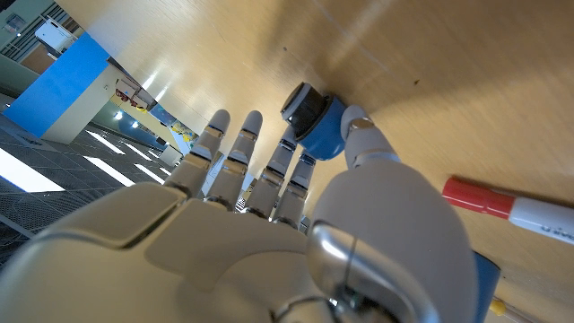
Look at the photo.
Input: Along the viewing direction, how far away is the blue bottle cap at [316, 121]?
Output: around 0.129 metres
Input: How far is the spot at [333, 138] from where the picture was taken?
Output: around 0.131 metres
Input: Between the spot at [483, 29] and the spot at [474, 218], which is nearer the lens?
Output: the spot at [483, 29]
